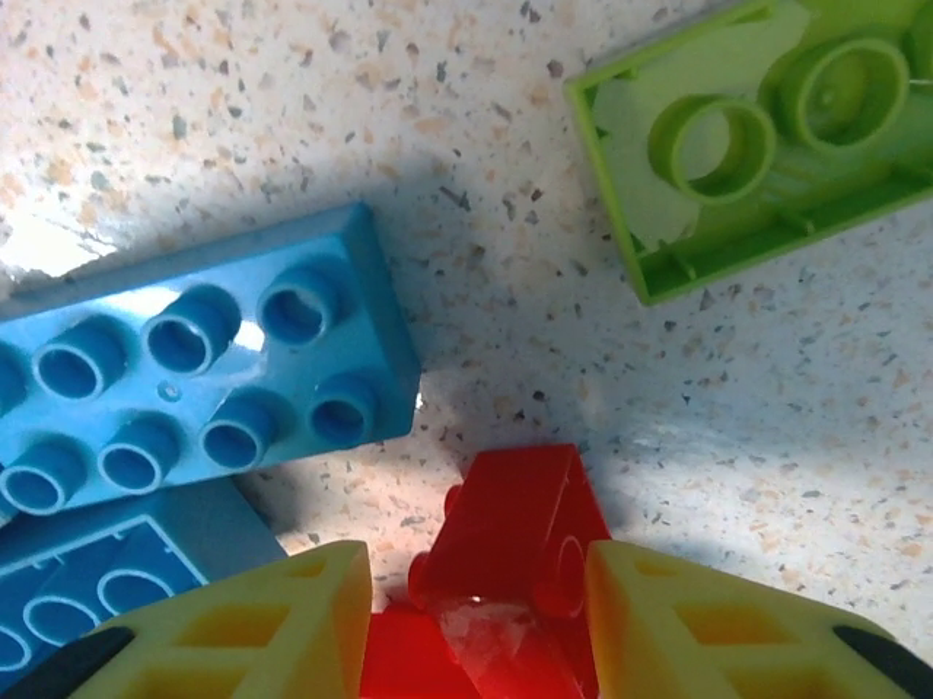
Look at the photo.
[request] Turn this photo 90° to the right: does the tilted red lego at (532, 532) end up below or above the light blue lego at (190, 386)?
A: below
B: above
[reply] A
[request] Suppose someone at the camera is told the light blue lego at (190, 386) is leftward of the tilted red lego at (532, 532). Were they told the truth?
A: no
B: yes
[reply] B
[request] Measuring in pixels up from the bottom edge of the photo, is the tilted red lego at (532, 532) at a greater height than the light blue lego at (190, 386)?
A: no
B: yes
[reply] A
